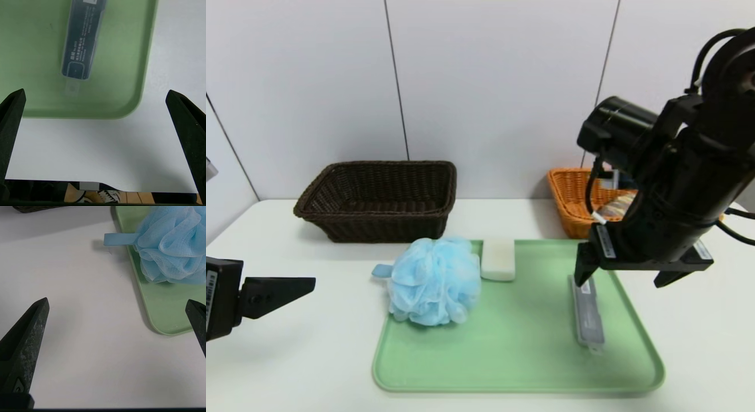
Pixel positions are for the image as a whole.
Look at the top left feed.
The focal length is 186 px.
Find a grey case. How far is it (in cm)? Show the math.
Position in the image: (83, 43)
Edges: (67, 34), (96, 40)
Apparent size = √((96 - 67)² + (40 - 34)²) = 30 px
Physical size ≈ 3.2 cm
Depth = focal length · physical size / apparent size = 186 · 3.2 / 30 = 19.8 cm
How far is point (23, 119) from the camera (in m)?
0.271
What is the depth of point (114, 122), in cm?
26.7
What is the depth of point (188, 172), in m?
0.308
